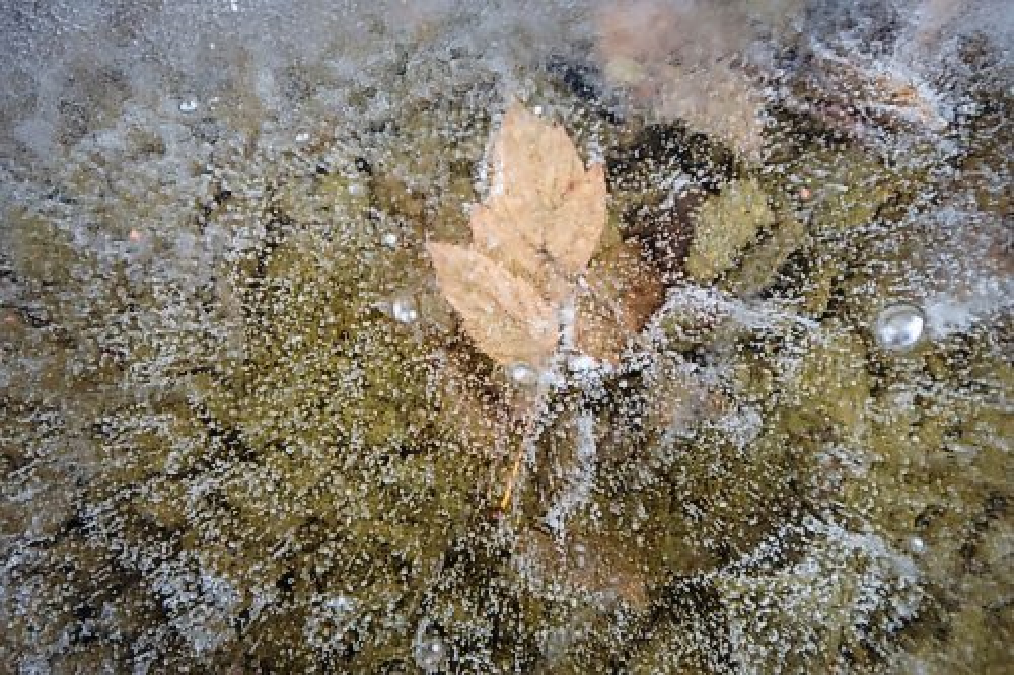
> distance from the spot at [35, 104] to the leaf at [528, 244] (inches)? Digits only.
5.2
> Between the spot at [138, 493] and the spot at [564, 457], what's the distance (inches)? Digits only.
4.1
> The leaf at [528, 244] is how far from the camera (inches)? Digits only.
9.0
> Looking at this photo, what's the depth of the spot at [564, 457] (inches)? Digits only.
9.2
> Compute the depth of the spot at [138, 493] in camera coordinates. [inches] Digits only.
9.1
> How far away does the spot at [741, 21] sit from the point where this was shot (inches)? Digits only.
9.6
